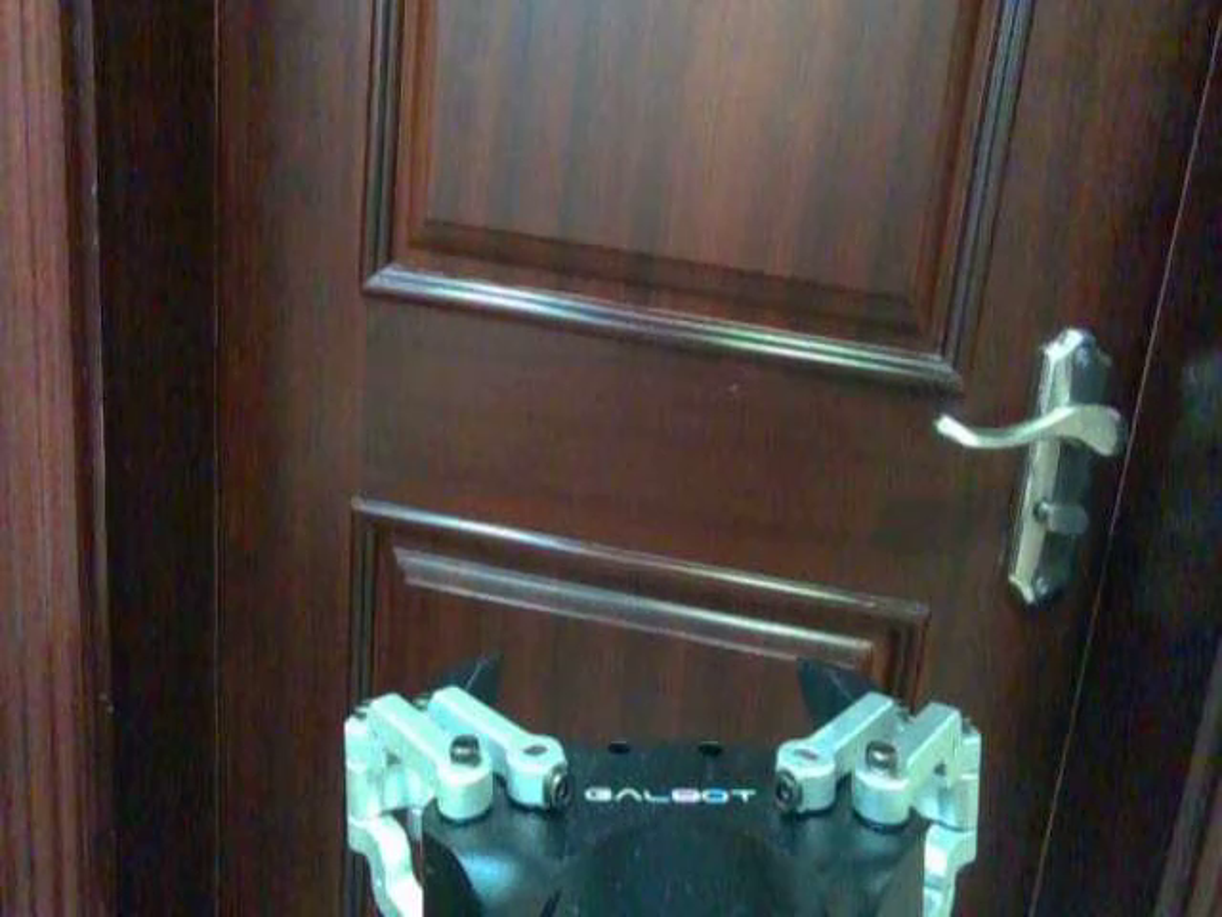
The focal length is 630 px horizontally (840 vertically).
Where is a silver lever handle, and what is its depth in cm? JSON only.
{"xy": [1093, 425], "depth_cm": 40.2}
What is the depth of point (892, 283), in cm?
44.7
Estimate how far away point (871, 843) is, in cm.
12.3
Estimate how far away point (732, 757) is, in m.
0.15
